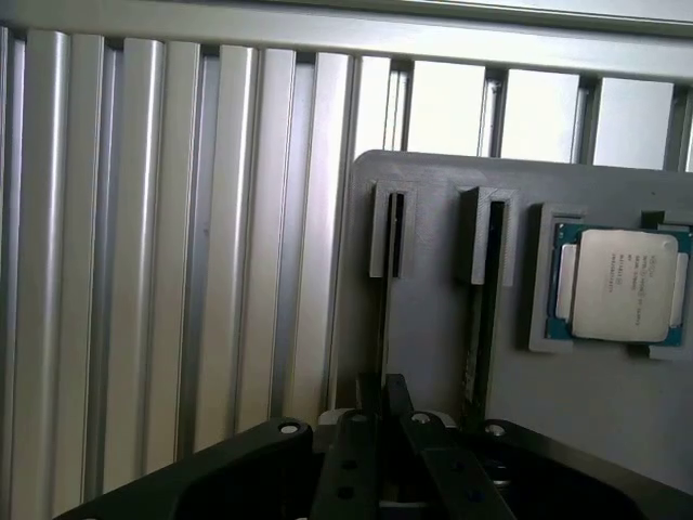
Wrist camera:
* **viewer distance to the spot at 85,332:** 0.183 meters.
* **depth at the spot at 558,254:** 0.160 meters.
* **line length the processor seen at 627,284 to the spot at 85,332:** 0.221 meters.
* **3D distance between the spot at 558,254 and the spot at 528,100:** 0.067 meters.
